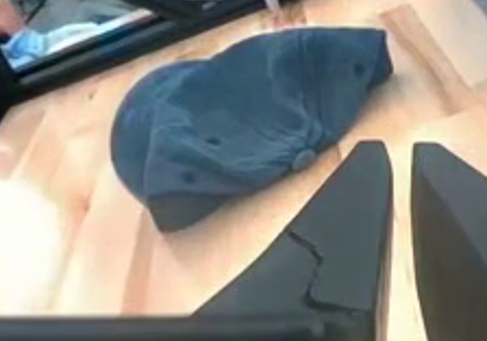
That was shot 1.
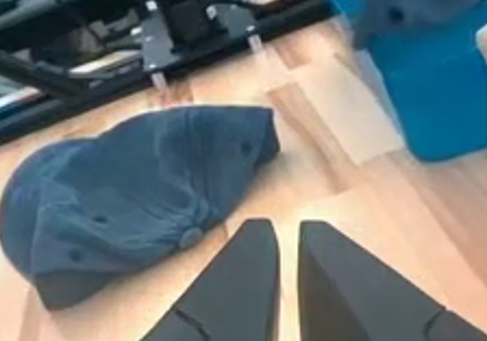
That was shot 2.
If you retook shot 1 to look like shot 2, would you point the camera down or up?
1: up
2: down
1
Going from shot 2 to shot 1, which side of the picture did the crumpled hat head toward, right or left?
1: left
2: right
2
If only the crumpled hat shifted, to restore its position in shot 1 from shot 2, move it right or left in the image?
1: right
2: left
1
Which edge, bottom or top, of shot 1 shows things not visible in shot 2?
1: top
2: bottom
2
